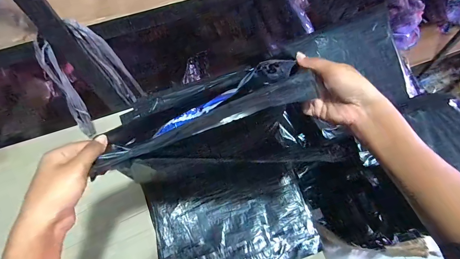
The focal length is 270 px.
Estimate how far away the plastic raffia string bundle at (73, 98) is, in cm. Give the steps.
Edges: (65, 19), (128, 105)
True span ~ 21.7 cm
Span in the image = sqrt((128 - 65)**2 + (105 - 19)**2) = 107 px
Distance from the camera = focal length * true span / span in the image = 270 * 21.7 / 107 = 54.8 cm
